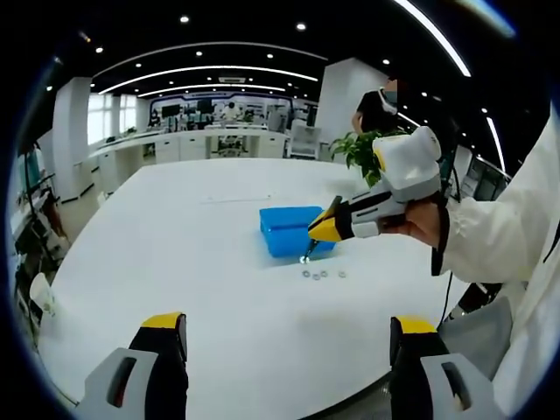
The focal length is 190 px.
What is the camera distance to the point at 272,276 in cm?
33.4

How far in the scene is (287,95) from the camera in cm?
440.7

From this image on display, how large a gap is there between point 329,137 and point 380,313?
3299 millimetres

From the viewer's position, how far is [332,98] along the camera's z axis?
2714mm

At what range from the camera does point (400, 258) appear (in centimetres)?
43.0

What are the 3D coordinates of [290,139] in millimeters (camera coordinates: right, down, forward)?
(6, -1328, 2602)

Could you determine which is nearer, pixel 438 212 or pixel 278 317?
pixel 438 212

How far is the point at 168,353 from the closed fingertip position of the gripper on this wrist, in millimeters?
84

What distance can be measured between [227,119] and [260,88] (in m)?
1.316

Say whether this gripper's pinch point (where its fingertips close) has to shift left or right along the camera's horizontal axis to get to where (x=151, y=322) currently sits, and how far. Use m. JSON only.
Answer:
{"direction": "left", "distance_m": 0.080}

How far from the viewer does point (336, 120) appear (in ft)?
9.056

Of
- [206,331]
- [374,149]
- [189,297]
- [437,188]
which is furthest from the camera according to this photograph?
[189,297]

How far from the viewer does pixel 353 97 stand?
2.301m

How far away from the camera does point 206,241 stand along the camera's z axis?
0.385 metres

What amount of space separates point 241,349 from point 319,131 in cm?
298.1

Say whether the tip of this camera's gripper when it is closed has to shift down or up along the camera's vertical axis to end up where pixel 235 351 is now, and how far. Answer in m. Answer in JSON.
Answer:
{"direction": "down", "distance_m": 0.111}

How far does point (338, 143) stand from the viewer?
0.743 metres

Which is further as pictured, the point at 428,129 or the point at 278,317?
the point at 278,317

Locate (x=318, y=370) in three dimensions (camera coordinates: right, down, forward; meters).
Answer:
(0.039, 0.195, 0.194)

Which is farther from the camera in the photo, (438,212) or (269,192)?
(269,192)

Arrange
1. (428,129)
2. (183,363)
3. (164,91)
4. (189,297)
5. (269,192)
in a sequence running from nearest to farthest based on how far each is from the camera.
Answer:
(183,363), (428,129), (189,297), (269,192), (164,91)

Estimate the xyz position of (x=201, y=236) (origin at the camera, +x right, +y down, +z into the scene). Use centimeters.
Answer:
(-20.6, 2.3, 39.5)

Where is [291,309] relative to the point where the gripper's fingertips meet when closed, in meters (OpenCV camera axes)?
(-0.001, 0.075, 0.164)

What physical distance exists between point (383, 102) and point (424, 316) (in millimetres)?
1604

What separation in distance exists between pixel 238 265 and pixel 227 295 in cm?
7.3

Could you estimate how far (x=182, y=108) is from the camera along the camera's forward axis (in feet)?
12.121

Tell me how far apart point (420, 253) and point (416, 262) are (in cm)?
6.3
